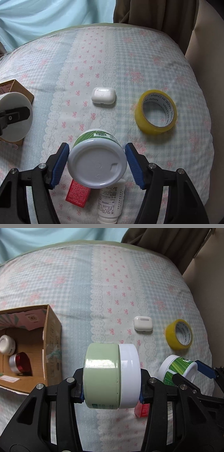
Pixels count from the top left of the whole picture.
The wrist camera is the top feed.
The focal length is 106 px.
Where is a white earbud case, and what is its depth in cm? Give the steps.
Pixel: (103, 95)
Edge pixels: (91, 95), (115, 96)
Apparent size = sqrt((115 - 91)^2 + (96 - 95)^2) = 24 px
Physical size: about 5.8 cm
Depth = focal length * physical size / apparent size = 106 * 5.8 / 24 = 25.6 cm
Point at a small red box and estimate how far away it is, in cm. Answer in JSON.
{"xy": [77, 193], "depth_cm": 16.1}
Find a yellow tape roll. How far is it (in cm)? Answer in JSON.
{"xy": [156, 112], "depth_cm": 22.4}
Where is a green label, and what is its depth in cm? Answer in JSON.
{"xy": [97, 163], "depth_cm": 9.1}
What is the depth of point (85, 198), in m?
0.155
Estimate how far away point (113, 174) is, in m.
0.091
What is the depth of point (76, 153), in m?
0.092
